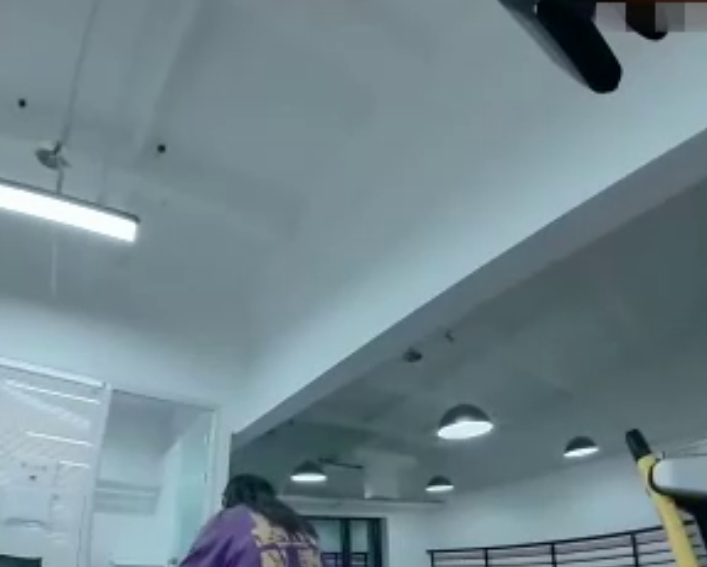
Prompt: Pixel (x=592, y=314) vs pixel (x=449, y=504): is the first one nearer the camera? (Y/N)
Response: Y

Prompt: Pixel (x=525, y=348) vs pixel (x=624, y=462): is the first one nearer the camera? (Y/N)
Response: Y

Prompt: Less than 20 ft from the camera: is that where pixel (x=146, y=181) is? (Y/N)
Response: Y

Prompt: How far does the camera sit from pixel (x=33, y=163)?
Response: 8.0 ft

